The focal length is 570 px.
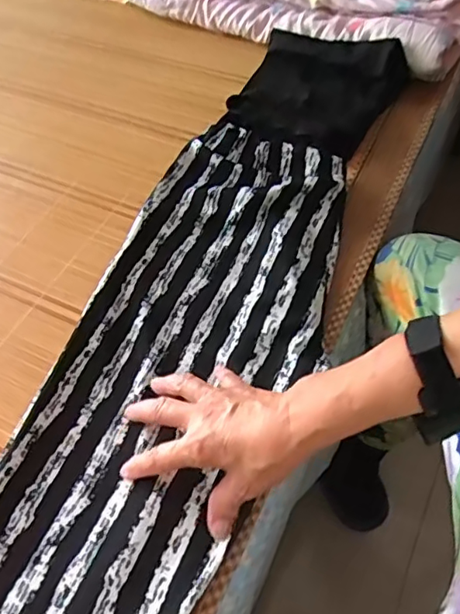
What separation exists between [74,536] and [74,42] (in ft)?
2.462

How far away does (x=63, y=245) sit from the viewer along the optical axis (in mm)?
651

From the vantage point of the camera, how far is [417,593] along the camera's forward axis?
4.162 ft

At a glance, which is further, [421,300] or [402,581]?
[402,581]

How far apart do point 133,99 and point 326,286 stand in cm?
41.6

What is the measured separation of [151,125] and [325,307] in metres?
0.362

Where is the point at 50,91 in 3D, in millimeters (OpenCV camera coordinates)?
(-268, -322, 832)

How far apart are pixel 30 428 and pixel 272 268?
283 mm

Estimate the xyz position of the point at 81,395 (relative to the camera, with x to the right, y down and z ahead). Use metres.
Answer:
(-0.138, 0.081, 0.533)

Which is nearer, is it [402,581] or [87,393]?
[87,393]

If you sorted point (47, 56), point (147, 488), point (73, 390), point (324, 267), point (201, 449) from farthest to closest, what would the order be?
point (47, 56) → point (324, 267) → point (73, 390) → point (147, 488) → point (201, 449)

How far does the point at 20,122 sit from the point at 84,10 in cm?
28.2

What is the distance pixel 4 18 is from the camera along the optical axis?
0.937 meters

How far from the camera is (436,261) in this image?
577 mm

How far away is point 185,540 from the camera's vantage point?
46.8 centimetres

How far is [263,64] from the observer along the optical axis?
85.5 cm

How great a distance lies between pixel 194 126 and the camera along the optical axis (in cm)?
75.6

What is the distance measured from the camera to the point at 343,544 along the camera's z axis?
1273 millimetres

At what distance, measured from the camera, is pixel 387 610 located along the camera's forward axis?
1277 mm

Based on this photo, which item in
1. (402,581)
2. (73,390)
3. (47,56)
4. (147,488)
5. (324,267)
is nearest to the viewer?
(147,488)

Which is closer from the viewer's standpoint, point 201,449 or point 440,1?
point 201,449

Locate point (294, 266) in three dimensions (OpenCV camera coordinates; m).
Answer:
(0.068, -0.043, 0.599)

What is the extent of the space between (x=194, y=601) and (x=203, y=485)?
88 millimetres
